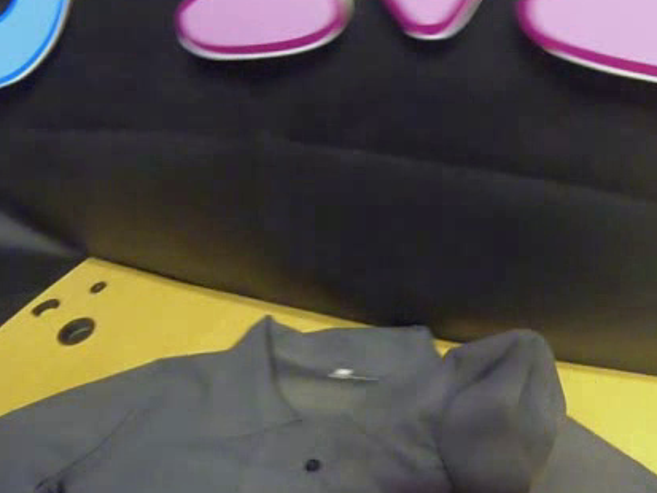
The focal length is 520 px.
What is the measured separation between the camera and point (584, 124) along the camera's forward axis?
0.781 ft

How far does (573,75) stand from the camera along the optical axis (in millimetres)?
221

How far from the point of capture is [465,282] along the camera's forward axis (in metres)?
0.381

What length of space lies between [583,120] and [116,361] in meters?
0.524

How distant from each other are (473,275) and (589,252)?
0.310 feet

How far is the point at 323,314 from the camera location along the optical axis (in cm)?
52.5

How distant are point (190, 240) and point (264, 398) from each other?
193 mm

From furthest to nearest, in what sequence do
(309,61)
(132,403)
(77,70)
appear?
(132,403) → (77,70) → (309,61)

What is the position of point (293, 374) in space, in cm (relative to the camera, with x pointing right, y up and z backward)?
(-3.6, -13.1, -45.6)

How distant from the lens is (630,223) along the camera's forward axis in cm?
26.9

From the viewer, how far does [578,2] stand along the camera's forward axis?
192mm

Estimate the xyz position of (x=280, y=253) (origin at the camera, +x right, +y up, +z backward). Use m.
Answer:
(-0.043, -0.007, -0.455)

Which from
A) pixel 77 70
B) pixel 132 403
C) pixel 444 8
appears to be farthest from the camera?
pixel 132 403

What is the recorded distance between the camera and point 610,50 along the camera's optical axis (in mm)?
200

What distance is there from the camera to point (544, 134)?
25.3cm

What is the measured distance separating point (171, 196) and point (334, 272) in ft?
0.558

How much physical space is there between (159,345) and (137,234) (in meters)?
0.142

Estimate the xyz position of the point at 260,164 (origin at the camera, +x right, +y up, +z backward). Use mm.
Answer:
(-52, 67, -365)

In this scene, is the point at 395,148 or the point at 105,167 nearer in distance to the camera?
the point at 395,148

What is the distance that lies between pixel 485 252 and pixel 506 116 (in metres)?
0.124

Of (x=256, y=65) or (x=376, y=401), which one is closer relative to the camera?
(x=256, y=65)

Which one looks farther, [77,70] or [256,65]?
[77,70]

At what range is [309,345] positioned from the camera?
48.6 cm
